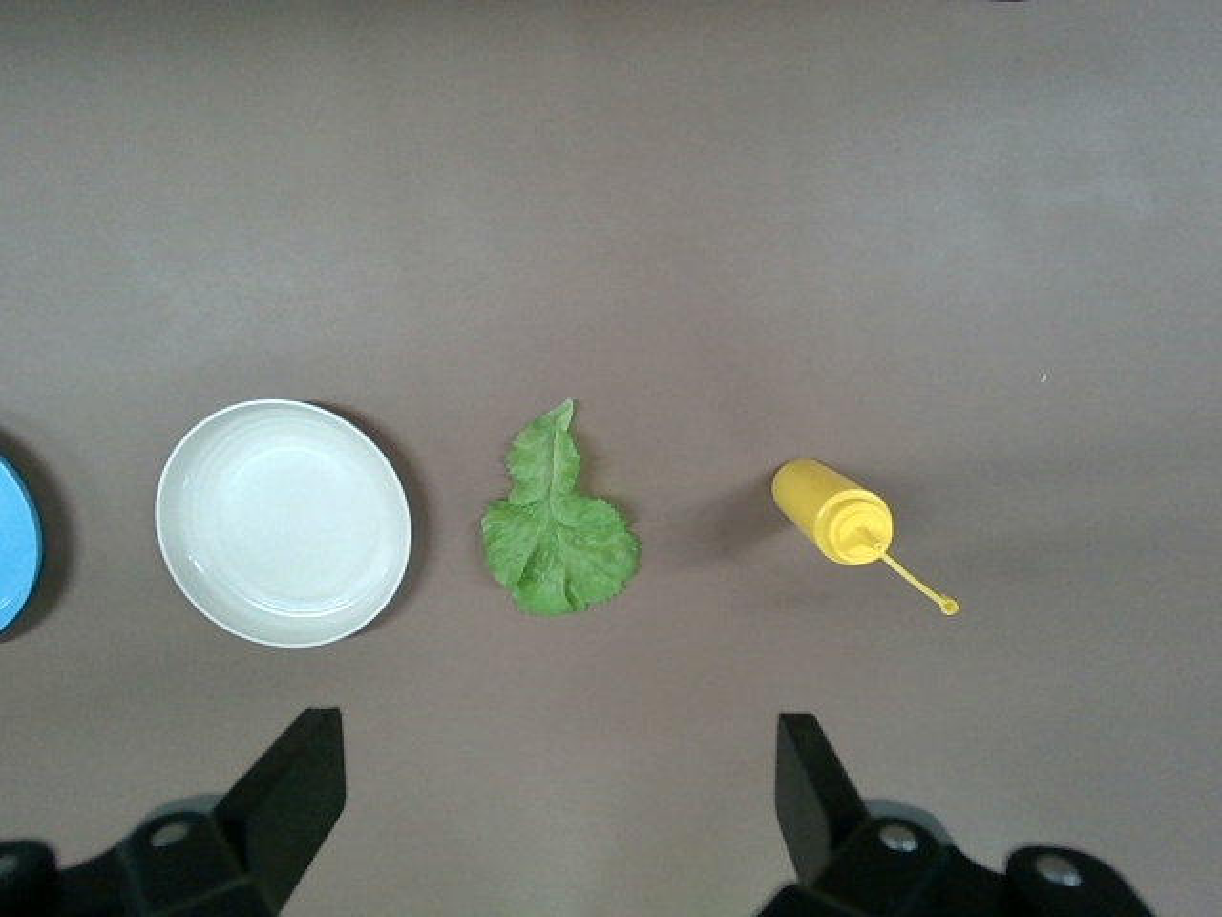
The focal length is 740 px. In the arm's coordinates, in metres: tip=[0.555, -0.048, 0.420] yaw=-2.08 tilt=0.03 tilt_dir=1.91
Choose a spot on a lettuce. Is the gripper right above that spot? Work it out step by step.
Lettuce: pixel (554, 526)
Going straight down, the gripper lands at: (607, 463)
Error right in the image ≈ -0.041 m
Error up in the image ≈ -0.047 m
Image right, in the arm's axes = (cos(yaw), sin(yaw)) = (cos(-2.08), sin(-2.08)) = (-0.487, -0.873)
Image up, in the arm's axes = (-sin(yaw), cos(yaw)) = (0.873, -0.487)
Move = error right · image right + error up · image up = -0.041 · (-0.487, -0.873) + (-0.047) · (0.873, -0.487) = (-0.021, 0.059) m
Target = tip + move = (0.555, -0.048) + (-0.021, 0.059) = (0.534, 0.011) m
Distance to move = √((-0.021)² + 0.059²) = 0.063 m
Lined up (within 0.02 m)? 0.063 ≥ 0.02, so no
